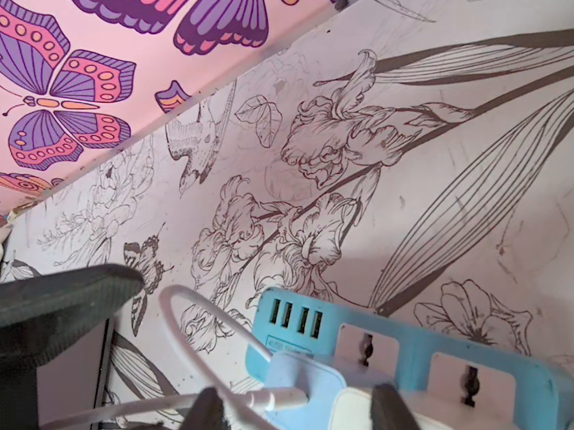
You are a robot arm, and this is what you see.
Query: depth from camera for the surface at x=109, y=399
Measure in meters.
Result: About 0.400 meters
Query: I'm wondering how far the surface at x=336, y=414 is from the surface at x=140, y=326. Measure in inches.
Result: About 11.1 inches
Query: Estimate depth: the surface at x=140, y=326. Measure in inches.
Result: About 15.7 inches
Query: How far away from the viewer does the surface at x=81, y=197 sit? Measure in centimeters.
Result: About 56.7 centimeters
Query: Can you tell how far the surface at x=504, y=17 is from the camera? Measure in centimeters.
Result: About 24.4 centimeters
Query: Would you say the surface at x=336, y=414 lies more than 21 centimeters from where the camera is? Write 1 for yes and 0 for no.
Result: 0
